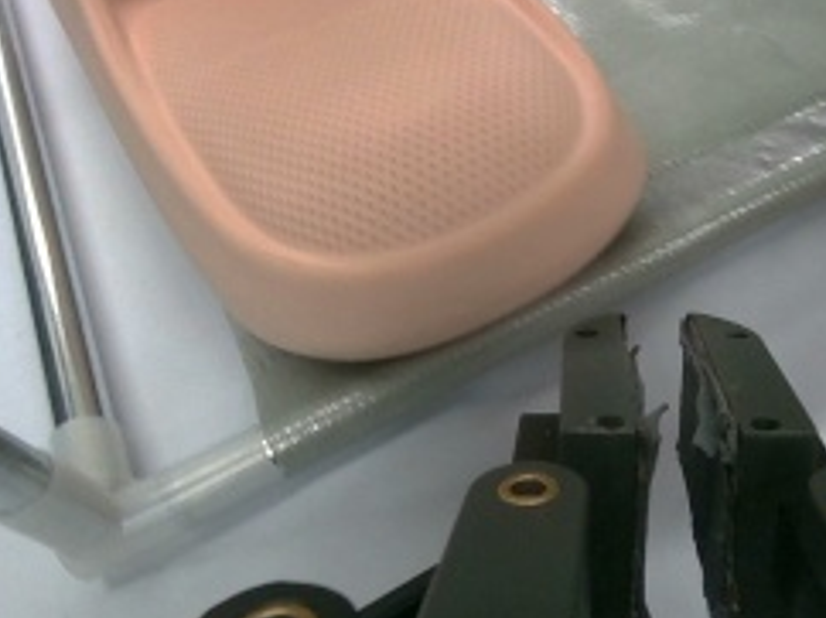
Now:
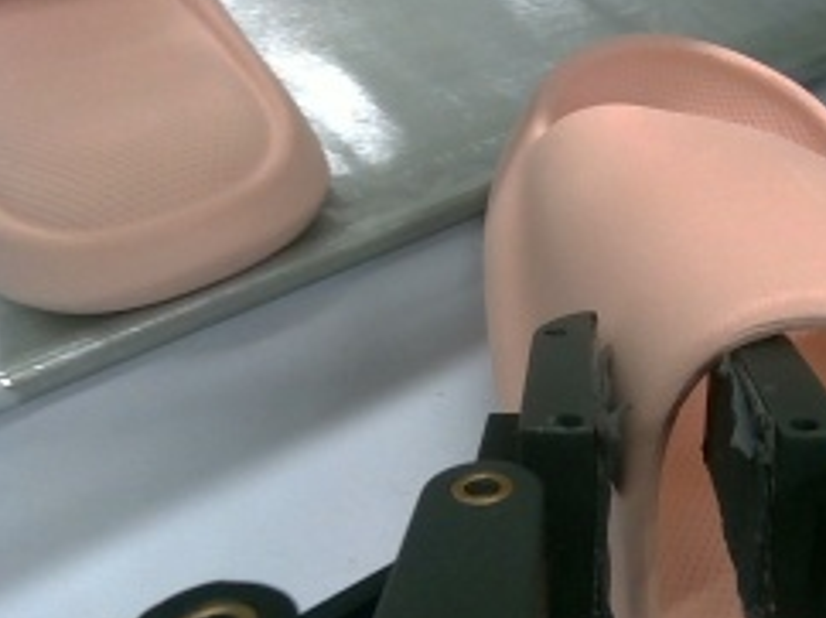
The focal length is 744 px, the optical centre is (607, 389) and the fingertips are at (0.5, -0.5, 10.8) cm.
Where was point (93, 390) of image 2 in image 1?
[368, 458]
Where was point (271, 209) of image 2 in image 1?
[586, 208]
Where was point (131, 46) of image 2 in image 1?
out of view
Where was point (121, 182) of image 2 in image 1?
[403, 182]
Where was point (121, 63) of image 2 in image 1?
[385, 21]
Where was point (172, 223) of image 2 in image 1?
[473, 237]
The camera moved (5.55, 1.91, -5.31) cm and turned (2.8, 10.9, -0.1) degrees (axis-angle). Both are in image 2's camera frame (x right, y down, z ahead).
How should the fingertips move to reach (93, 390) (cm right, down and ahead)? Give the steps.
Same point in image 1: (368, 458)
Lens distortion: small
Without the rotation = (368, 458) rotated by (-2.8, -10.9, 0.1) degrees = (197, 502)
Disparity in y = 502 - 390 = 112 px
Pixels from centre = 502 - 389 = 113 px
Depth = (focal length * move down - pixels from centre * move ahead) / disparity = (744 * 1.91 - 113 * (-5.31)) / 112 = (1421.04 - (-600.03)) / 112 = 2021.07 / 112 = 18.0 cm
Right of the camera ~ -12.6 cm
Down from the camera ~ 0.0 cm
Offset = (right, down, depth) - fingertips = (-12.6, 0.0, 18.0) - (0.5, -0.5, 10.8) = (-13.1, 0.5, 7.2) cm
Between the fingers? no
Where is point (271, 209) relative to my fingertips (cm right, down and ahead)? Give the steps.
Same point in image 1: (586, 208)
Lens distortion: small
Without the rotation = (586, 208) rotated by (-2.8, -10.9, 0.1) degrees = (443, 242)
Disparity in x = 443 - 271 = 172 px
Pixels from centre = 443 - 607 = -164 px
Depth = (focal length * move right - pixels from centre * move ahead) / disparity = (744 * 5.55 - (-164) * (-5.31)) / 172 = (4129.2 - 870.84) / 172 = 3258.36 / 172 = 18.9 cm
Right of the camera = (x - centre x) * depth / focal length = (271 - 607) * 18.9 / 744 = -8.5 cm
Down from the camera = (y - centre y) * depth / focal length = (209 - 389) * 18.9 / 744 = -4.6 cm
Offset = (right, down, depth) - fingertips = (-8.5, -4.6, 18.9) - (0.5, -0.5, 10.8) = (-9.0, -4.1, 8.1) cm
Between the fingers? no
